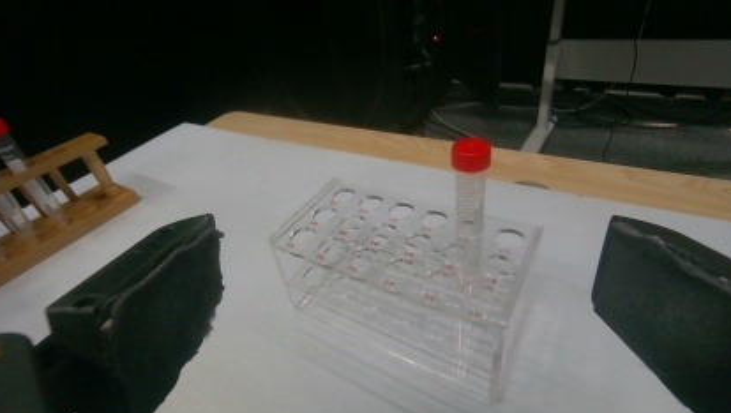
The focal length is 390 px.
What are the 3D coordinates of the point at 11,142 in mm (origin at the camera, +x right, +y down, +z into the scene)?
(-333, -61, 360)

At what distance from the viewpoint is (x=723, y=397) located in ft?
0.199

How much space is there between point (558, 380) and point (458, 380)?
0.058m

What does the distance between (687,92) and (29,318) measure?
228.3 cm

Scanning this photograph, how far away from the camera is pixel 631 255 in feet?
0.246

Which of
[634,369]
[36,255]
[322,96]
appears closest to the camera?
[634,369]

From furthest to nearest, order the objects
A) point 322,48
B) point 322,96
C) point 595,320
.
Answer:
point 322,96 → point 322,48 → point 595,320

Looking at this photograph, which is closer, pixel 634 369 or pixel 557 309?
pixel 634 369

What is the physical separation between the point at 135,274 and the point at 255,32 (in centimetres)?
165.0

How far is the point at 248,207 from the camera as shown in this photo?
1.363 ft

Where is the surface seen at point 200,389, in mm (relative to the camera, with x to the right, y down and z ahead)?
(-109, 121, 252)

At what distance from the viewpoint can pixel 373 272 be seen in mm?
221

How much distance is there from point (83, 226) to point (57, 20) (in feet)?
2.938

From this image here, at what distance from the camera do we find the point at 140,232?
1.337 ft

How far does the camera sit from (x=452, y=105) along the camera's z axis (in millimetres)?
2051

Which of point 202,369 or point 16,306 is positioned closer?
point 202,369

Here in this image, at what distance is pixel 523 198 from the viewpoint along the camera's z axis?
36.2 centimetres

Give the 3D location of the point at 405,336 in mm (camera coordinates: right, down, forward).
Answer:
(27, 89, 262)

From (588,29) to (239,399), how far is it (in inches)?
73.53

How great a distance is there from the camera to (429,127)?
6.173 ft

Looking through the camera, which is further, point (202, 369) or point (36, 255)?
point (36, 255)

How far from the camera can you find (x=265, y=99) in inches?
66.15

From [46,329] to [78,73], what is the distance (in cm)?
101.3
